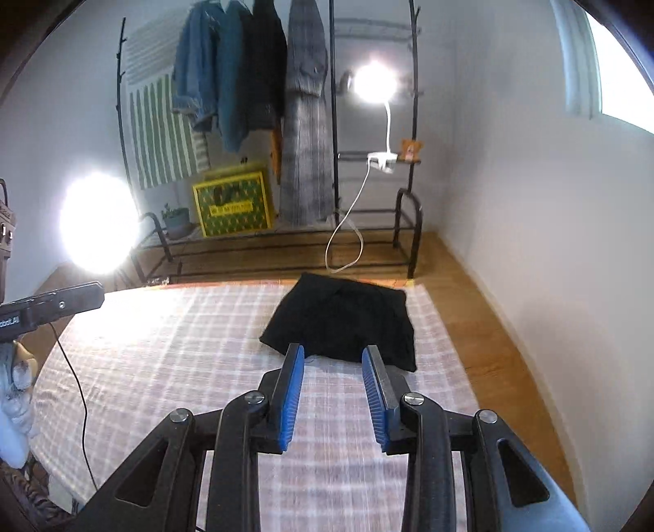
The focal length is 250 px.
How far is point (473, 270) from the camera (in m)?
1.18
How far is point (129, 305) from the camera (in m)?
0.60
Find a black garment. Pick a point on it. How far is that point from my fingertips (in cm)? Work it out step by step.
Where the fingertips would meet: at (329, 353), depth ≈ 12.9 cm
Black garment: at (332, 316), depth ≈ 48.7 cm
Forward = object depth - fingertip depth = 48.7 - 12.9 = 35.8 cm
Right of the fingertips ≈ 0.9 cm
Down from the fingertips ≈ 2.7 cm
Total distance = sqrt(forward^2 + right^2 + down^2) = sqrt(35.8^2 + 0.9^2 + 2.7^2) = 35.9 cm
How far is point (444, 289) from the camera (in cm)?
115.2
